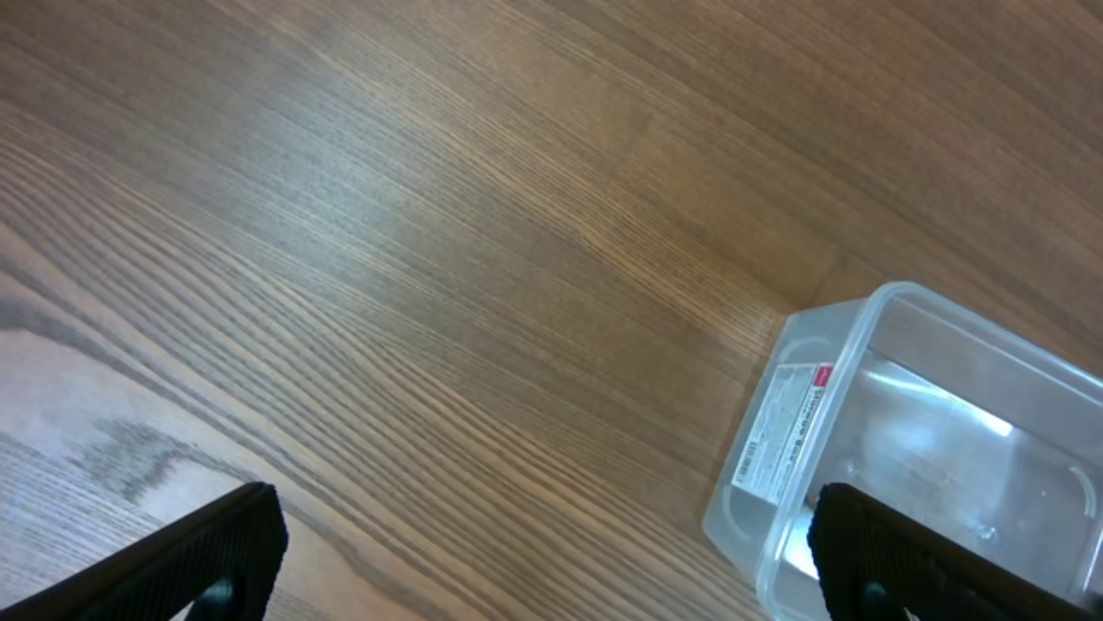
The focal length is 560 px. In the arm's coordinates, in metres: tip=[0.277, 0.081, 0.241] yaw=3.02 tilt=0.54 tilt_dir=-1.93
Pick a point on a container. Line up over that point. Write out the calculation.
Container: pixel (914, 406)
Where the gripper would land: (493, 395)
Error right in the image: about 0.293 m
Error up in the image: about -0.009 m
Image right, in the arm's axes = (cos(yaw), sin(yaw)) = (cos(3.02), sin(3.02)) = (-0.993, 0.121)
Image up, in the arm's axes = (-sin(yaw), cos(yaw)) = (-0.121, -0.993)
Move = error right * image right + error up * image up = 0.293 * (-0.993, 0.121) + (-0.009) * (-0.121, -0.993) = (-0.290, 0.044) m
Target = tip + move = (0.277, 0.081) + (-0.290, 0.044) = (-0.013, 0.125) m
Distance to move = sqrt((-0.290)^2 + 0.044^2) = 0.293 m
Lined up to begin with (within 0.02 m)? 0.293 >= 0.02, so no
